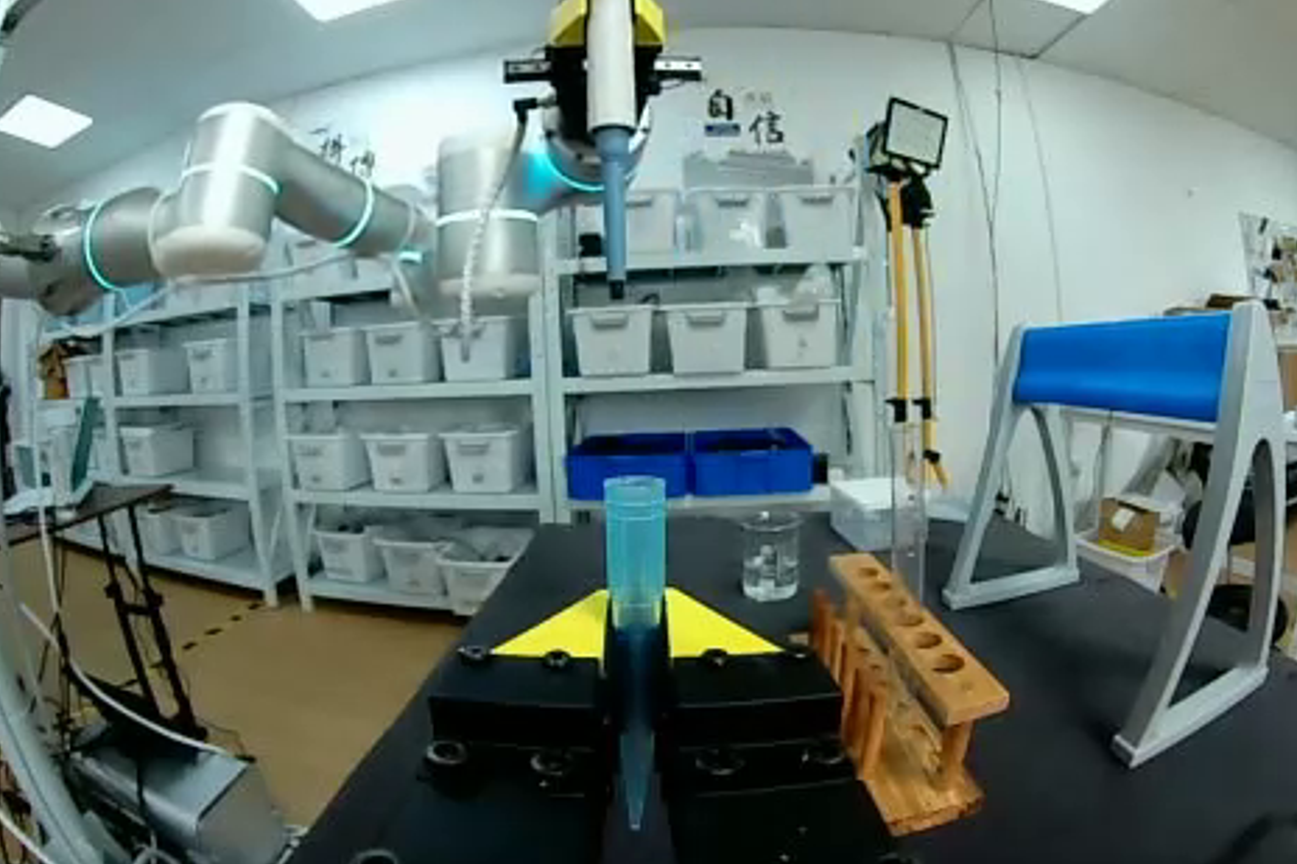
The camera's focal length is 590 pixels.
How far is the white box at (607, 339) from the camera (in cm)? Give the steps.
Actual span: about 24.6 cm
Opposite edges: (577, 339), (649, 339)
Span in pixels = 649 - 577 = 72 px
Distance from the camera = focal length * actual span / span in pixels = 590 * 24.6 / 72 = 201.6 cm
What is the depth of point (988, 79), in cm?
243.0
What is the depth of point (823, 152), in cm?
249.4
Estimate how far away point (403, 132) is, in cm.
262.2
